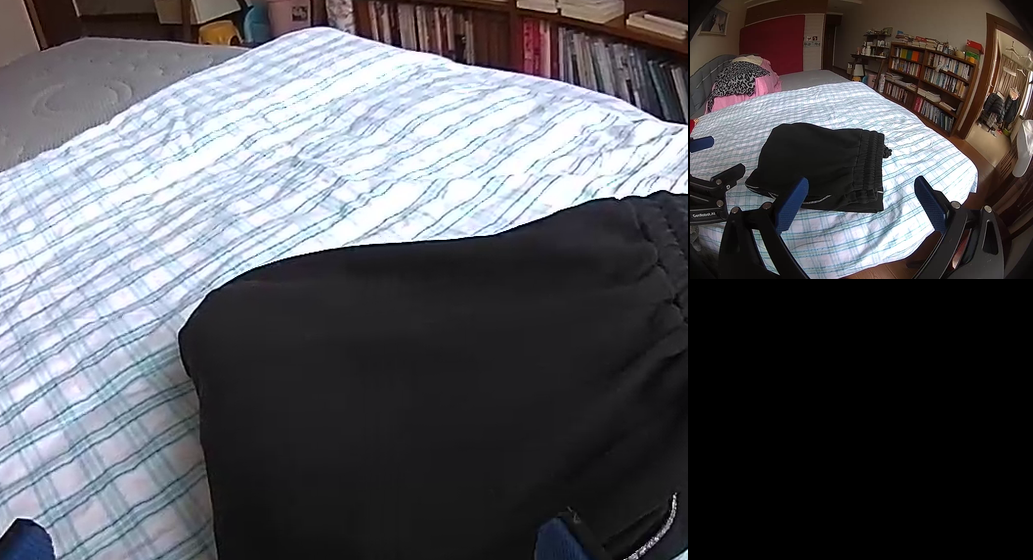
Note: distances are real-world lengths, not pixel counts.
What is the distance between the point at (139, 207) and the point at (131, 205), measured point to point?

1.2 centimetres

How much farther from the camera is the point at (559, 69) than the point at (270, 77)?

131.3 centimetres

How far away does the point at (139, 207) sit from the point where this was shot?

56.3 centimetres

